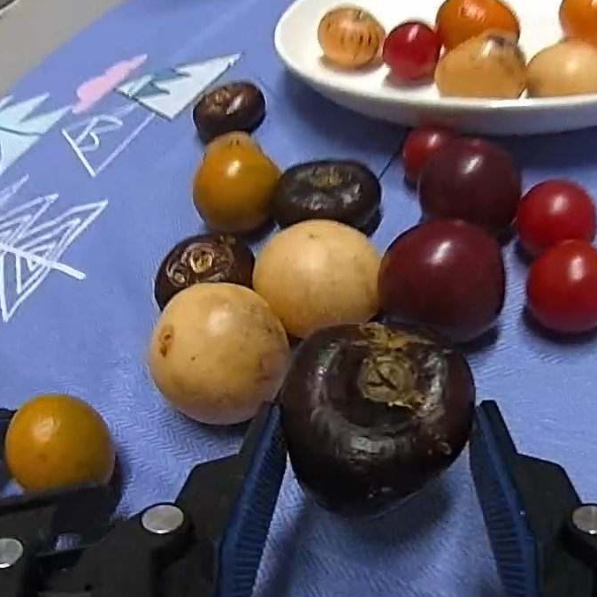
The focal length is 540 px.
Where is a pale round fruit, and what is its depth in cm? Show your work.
Location: (218, 353)
Edges: (190, 416), (248, 288)
Apparent size = sqrt((248 - 190)**2 + (416 - 288)**2) = 141 px
Actual size ~ 4.2 cm
Distance = focal length * actual size / apparent size = 540 * 4.2 / 141 = 16.1 cm
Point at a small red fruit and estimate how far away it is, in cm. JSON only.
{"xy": [572, 288], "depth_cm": 15.9}
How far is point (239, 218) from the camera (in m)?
0.22
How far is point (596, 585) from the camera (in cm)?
6.3
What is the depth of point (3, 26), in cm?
104.7
